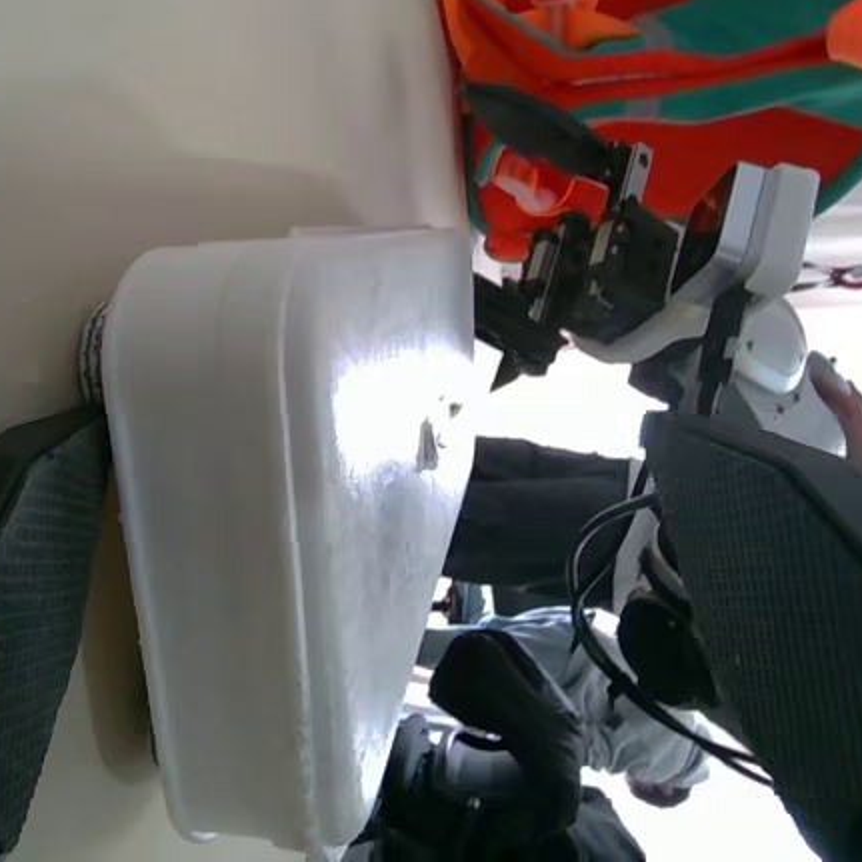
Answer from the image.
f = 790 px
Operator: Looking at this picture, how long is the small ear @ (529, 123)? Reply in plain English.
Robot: The longest visible dimension of the small ear @ (529, 123) is 6.2cm.
